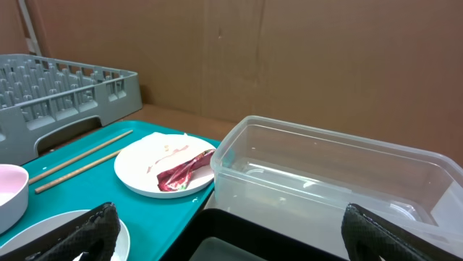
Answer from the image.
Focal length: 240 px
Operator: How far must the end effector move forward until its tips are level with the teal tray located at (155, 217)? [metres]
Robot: About 0.171 metres along the axis.
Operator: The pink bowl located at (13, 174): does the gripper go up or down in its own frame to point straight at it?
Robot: For pointing at the pink bowl located at (13, 174), the required vertical shift in the gripper frame is down.
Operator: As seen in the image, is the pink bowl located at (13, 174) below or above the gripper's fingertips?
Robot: The pink bowl located at (13, 174) appears above the gripper's fingertips in the image.
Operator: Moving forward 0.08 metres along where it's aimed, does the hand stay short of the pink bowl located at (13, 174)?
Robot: yep
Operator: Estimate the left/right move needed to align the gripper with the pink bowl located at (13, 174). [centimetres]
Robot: From here, 29.2 centimetres to the left.
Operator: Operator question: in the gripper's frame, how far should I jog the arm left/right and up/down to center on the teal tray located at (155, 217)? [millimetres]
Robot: Move the gripper 104 millimetres to the left and 174 millimetres down.
